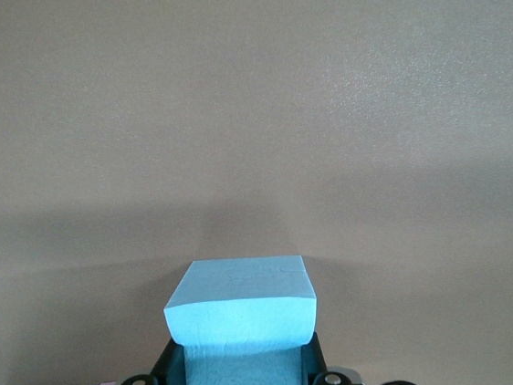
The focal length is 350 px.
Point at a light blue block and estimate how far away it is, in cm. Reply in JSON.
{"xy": [240, 314], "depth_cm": 13.5}
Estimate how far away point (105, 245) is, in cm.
19.1
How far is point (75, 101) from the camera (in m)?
0.179
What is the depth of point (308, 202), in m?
0.188
